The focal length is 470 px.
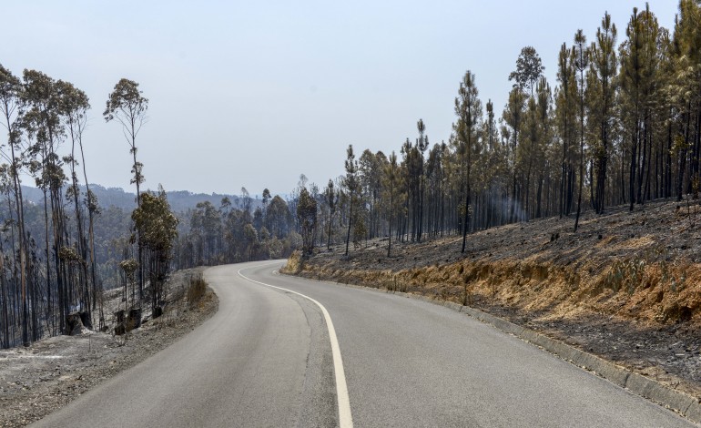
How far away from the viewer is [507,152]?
55.2 meters

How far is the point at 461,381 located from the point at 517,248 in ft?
59.6

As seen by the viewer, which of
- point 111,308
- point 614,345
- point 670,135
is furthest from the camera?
point 111,308

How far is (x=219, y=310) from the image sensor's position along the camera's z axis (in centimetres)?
2020

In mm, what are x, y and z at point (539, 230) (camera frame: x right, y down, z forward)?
(12077, 1077, 29828)

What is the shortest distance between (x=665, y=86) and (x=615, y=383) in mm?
31604

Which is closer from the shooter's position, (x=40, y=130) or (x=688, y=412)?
(x=688, y=412)

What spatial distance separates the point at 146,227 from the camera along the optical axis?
33.6 m

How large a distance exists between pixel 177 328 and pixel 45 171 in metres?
38.4

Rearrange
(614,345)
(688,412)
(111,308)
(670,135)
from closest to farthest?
(688,412)
(614,345)
(670,135)
(111,308)

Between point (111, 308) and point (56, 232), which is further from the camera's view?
point (111, 308)

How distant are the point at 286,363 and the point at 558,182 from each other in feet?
205

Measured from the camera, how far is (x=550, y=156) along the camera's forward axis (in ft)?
149

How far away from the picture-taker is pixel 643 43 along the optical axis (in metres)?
29.8

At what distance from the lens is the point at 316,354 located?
8.57 meters

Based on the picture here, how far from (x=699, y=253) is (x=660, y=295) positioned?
1949 millimetres

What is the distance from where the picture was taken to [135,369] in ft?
28.3

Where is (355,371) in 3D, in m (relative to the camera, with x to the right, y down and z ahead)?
(0.08, 2.40, 7.07)

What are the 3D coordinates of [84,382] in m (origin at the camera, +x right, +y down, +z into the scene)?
(-4.50, 2.86, 7.89)

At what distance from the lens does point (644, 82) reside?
30.7 metres

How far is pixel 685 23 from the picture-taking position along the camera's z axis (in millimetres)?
24375

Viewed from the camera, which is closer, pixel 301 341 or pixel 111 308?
pixel 301 341

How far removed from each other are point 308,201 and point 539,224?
38.8 metres
